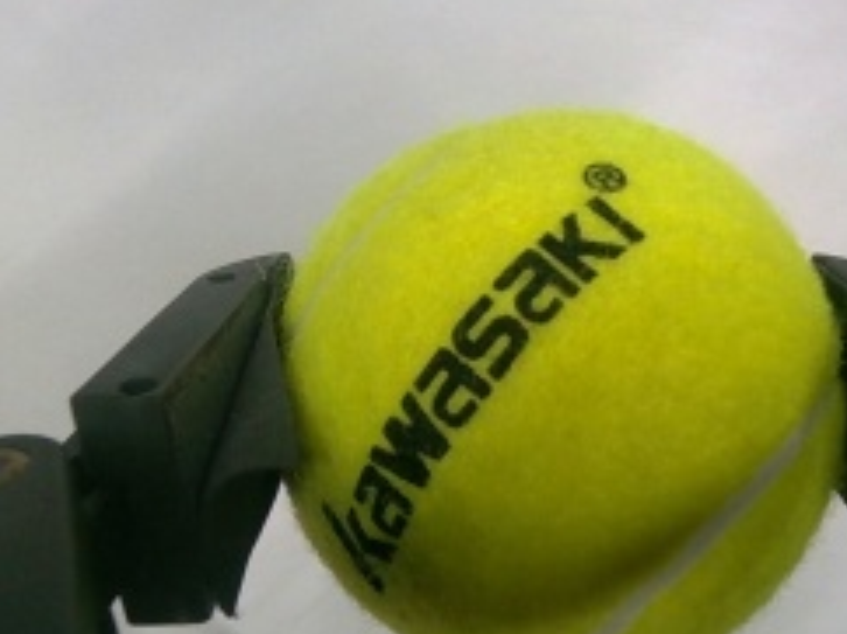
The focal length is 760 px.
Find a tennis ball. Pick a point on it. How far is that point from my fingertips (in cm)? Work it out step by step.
Where the fingertips would meet: pixel (548, 321), depth ≈ 10.8 cm
Tennis ball: pixel (561, 341), depth ≈ 7.3 cm
Ahead = object depth − fingertip depth = 7.3 − 10.8 = -3.5 cm
Right of the fingertips ≈ 0.0 cm
Down from the fingertips ≈ 0.3 cm
Straight-line distance = √(ahead² + right² + down²) = √((-3.5)² + 0.0² + 0.3²) = 3.5 cm
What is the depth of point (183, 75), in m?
0.177
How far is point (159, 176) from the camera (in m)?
0.181
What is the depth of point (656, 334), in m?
0.074
